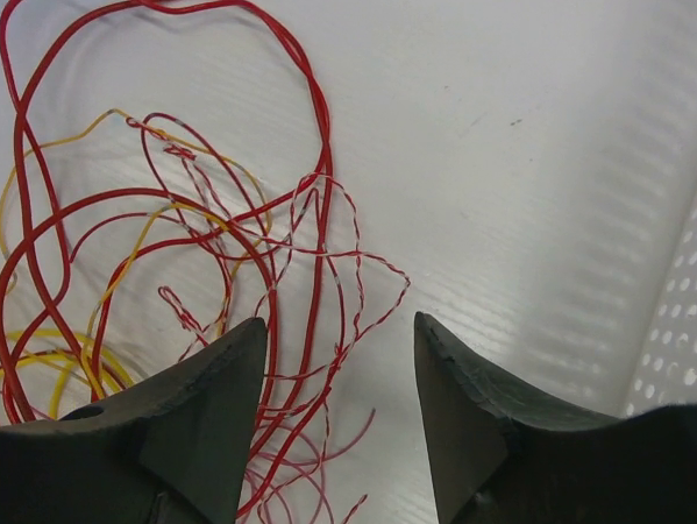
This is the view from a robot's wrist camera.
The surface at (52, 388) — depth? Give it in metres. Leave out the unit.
0.211
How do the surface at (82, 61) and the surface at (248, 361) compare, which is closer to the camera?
surface at (248, 361)
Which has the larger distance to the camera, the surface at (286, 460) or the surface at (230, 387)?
surface at (286, 460)
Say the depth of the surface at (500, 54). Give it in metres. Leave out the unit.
0.218
